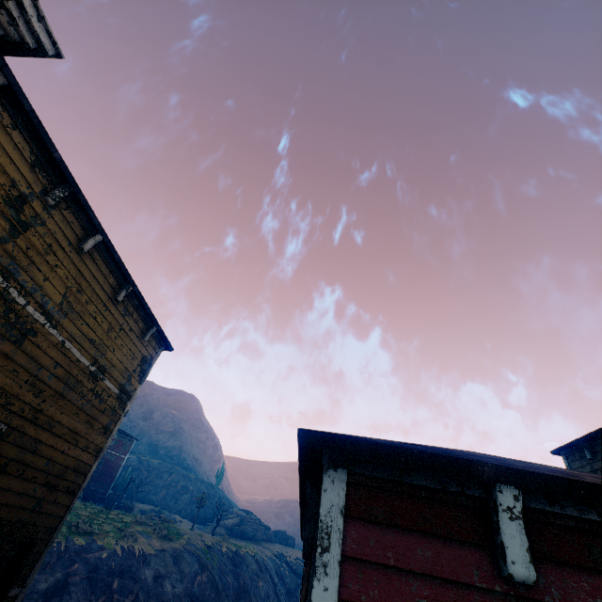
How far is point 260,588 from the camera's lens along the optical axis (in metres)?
26.7

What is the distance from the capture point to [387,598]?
1.83m

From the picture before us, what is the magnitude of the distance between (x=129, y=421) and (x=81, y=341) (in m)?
69.9

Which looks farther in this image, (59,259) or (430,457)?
(59,259)

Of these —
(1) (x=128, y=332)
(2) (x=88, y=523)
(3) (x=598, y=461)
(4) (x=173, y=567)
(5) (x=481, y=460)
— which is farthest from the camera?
(4) (x=173, y=567)

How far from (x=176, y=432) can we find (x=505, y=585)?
2988 inches

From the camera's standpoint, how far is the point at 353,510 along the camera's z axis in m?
2.12

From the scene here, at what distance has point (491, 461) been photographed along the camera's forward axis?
2418 mm

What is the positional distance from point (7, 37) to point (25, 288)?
13.0 ft

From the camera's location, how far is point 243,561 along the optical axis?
28.1 metres

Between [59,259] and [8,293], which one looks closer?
[8,293]

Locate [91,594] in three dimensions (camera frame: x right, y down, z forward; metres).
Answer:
(-11.84, 16.63, 17.03)

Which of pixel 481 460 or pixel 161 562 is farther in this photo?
pixel 161 562

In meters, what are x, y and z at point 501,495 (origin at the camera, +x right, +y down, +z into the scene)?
(1.36, 1.32, 2.04)

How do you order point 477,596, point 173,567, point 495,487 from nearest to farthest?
point 477,596 → point 495,487 → point 173,567

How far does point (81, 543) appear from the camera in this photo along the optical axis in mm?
18781

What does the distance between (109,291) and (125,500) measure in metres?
49.0

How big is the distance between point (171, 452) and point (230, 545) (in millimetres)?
37817

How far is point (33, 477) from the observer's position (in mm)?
6082

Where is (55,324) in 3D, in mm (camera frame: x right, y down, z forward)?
(-4992, 470, 6133)

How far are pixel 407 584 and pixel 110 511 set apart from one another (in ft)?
111

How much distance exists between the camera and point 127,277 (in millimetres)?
7680

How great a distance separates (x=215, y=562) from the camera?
25.5 meters
